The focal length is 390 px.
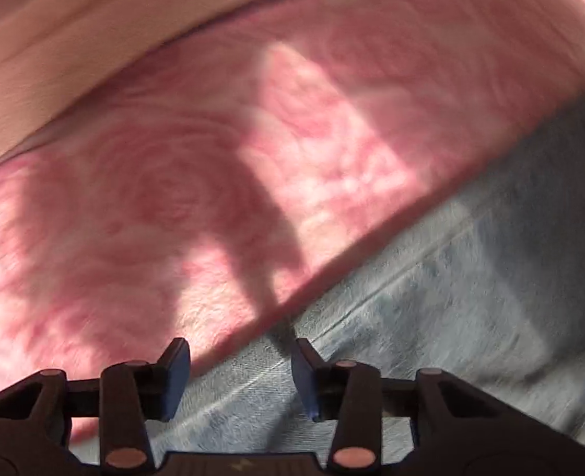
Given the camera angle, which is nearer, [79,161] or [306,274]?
[306,274]

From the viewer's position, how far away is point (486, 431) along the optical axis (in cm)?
6.4

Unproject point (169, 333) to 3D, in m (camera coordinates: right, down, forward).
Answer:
(-0.055, 0.043, 0.168)

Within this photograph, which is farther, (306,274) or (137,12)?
(137,12)

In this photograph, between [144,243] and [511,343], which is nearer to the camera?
[511,343]

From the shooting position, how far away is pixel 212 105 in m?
0.225

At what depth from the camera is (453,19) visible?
0.868ft

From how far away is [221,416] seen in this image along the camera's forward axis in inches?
5.95

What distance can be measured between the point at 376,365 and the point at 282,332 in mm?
44

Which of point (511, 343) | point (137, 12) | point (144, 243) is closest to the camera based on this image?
point (511, 343)

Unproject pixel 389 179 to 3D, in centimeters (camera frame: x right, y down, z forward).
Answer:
(5.1, -3.0, 19.9)

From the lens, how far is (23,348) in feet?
0.535

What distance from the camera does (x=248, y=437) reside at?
0.147 meters

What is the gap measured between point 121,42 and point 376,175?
0.629ft

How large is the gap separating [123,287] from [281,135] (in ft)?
0.385

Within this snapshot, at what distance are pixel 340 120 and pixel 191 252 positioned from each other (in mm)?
112

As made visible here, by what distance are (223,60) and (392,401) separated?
232 millimetres

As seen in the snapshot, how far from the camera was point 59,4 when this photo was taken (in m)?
0.180

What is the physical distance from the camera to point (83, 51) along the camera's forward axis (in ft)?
0.697

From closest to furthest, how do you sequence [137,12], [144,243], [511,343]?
[511,343], [144,243], [137,12]

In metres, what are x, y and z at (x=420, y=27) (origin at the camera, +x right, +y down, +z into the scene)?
(0.103, -0.160, 0.257)

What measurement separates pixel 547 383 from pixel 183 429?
171 millimetres

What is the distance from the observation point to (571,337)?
15.6 cm
